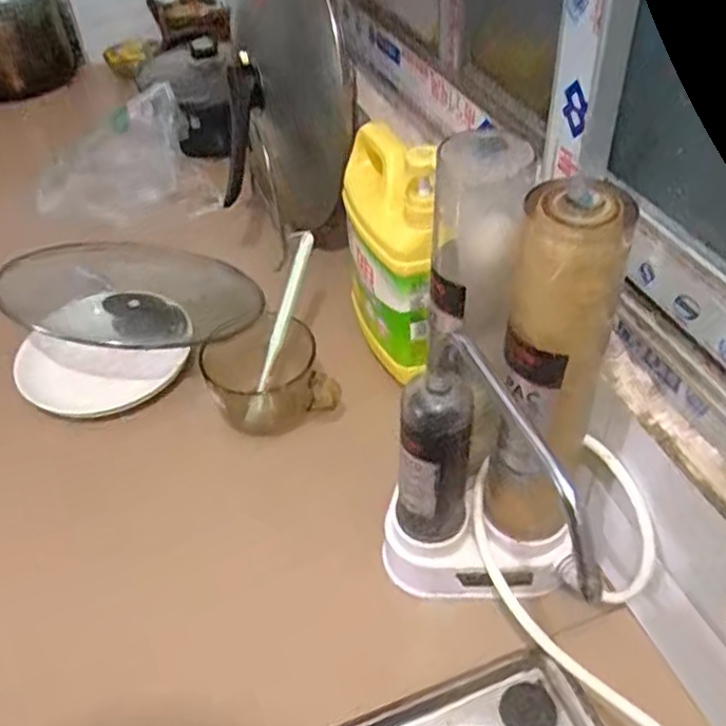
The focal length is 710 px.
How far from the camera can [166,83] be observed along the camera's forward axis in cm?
95.6

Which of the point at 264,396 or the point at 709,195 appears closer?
the point at 709,195

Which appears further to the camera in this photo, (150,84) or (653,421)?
(150,84)

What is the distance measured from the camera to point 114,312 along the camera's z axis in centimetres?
76.8

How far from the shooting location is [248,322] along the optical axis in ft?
2.334

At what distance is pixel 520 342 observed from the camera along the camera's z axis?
1.326ft

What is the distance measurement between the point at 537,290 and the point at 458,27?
366mm

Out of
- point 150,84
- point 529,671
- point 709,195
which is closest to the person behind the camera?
point 709,195

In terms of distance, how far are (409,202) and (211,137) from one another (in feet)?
1.869

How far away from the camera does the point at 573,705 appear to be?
0.502 meters

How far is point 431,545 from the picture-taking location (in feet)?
1.724

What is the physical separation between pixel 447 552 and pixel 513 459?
97 mm

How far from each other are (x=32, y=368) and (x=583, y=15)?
599mm

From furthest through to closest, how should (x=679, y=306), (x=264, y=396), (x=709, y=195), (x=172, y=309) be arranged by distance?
(x=172, y=309)
(x=264, y=396)
(x=679, y=306)
(x=709, y=195)

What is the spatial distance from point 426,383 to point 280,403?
25.2 centimetres

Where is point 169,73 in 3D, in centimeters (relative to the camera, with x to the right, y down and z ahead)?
(-26.1, -39.0, 96.2)

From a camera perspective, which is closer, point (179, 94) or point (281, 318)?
point (281, 318)

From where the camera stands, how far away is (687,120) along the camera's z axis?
41.6 centimetres

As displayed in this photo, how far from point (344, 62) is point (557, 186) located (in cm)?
43.6

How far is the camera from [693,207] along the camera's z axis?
16.92 inches

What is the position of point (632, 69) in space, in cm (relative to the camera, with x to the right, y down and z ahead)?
(16.2, -17.7, 42.9)

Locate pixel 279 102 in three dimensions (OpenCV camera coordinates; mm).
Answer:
(-93, -289, 794)

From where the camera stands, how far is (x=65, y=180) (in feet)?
3.066
